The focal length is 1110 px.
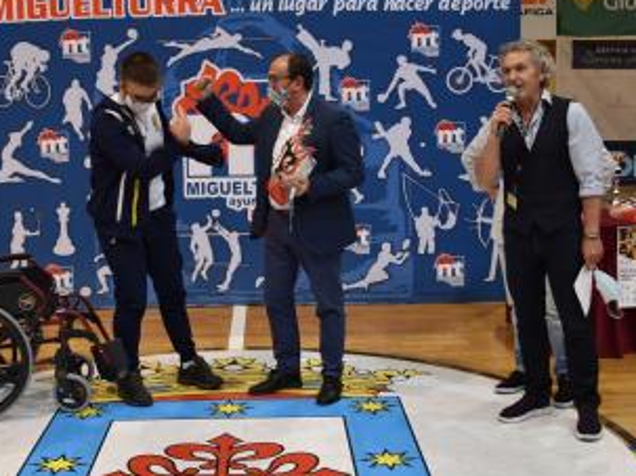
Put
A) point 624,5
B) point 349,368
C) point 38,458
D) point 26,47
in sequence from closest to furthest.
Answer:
point 38,458
point 349,368
point 26,47
point 624,5

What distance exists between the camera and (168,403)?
4746 millimetres

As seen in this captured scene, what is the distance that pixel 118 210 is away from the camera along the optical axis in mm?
4524

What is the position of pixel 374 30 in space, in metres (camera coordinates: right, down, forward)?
(0.33, -1.21, 6.45)

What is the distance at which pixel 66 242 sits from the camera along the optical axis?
21.3ft

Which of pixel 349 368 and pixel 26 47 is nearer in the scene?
pixel 349 368

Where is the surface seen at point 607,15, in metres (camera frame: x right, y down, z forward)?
(3.34, -2.57, 12.86)

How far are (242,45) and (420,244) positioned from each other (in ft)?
5.16

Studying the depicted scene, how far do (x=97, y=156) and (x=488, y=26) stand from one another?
2.86 metres

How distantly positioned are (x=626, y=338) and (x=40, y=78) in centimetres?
355

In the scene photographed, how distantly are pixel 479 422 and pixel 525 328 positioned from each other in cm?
43

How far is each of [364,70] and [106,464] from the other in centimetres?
321

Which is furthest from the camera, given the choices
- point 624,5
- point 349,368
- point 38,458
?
point 624,5

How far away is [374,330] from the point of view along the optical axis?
608 cm

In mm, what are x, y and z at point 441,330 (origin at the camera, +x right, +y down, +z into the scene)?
(672, 502, 6063)

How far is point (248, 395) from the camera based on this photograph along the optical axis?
484cm

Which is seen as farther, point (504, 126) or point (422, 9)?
point (422, 9)

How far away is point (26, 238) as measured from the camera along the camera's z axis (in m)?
6.47

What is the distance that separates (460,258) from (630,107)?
7.38m

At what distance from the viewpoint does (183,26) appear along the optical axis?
20.9ft

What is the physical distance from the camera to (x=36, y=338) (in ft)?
14.6

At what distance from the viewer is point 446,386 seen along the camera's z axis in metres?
5.02

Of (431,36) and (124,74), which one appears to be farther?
(431,36)
